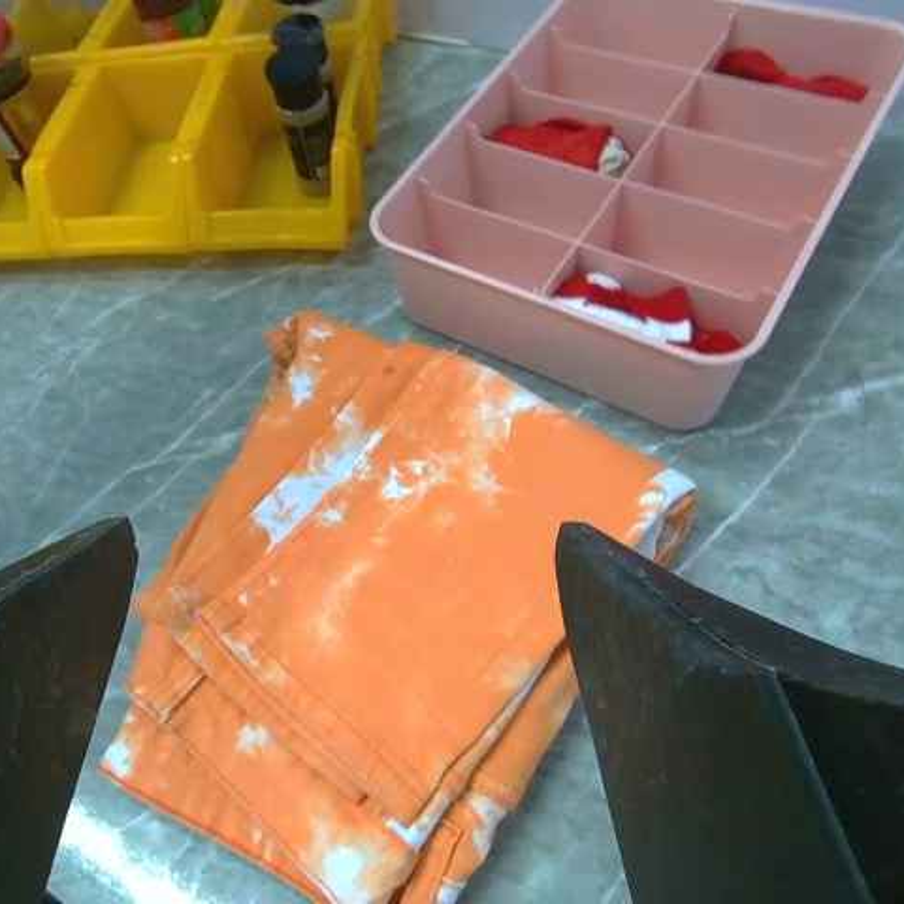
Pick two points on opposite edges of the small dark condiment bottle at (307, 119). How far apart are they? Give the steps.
Actual span: about 3.6 cm
Edge pixels: (283, 127), (330, 112)
Span in the image = sqrt((330 - 283)^2 + (127 - 112)^2) = 49 px
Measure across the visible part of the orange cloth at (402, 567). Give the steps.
Actual span: about 28.0 cm
Edge pixels: (245, 854), (506, 381)
Span in the image = sqrt((506 - 245)^2 + (854 - 381)^2) = 540 px
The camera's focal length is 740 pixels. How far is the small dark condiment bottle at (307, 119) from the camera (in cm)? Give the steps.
Distance = focal length * actual span / span in the image = 740 * 3.6 / 49 = 54.4 cm
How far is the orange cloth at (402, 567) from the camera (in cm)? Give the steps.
Distance = focal length * actual span / span in the image = 740 * 28.0 / 540 = 38.4 cm
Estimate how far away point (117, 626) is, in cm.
14.2
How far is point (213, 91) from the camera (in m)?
0.567
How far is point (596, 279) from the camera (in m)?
0.435
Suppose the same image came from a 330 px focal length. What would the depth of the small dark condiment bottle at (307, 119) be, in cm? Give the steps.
Distance = focal length * actual span / span in the image = 330 * 3.6 / 49 = 24.2 cm
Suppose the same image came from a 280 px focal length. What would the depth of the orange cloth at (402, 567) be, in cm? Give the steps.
Distance = focal length * actual span / span in the image = 280 * 28.0 / 540 = 14.5 cm
